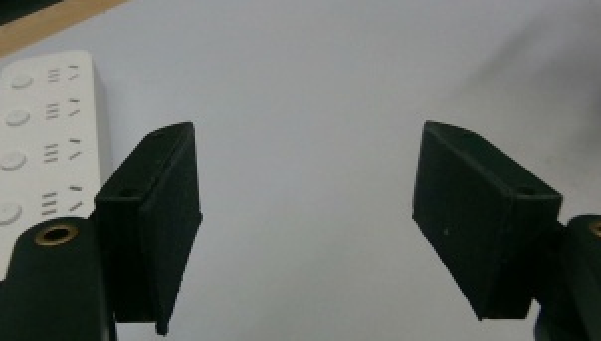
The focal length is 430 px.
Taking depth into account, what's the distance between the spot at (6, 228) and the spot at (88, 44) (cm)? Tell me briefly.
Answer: Around 23.2 cm.
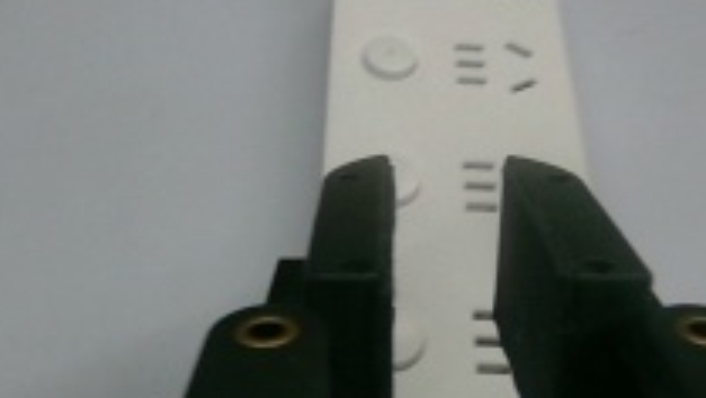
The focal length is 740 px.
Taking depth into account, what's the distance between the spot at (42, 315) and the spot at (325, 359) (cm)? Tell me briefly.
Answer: Around 14.3 cm.
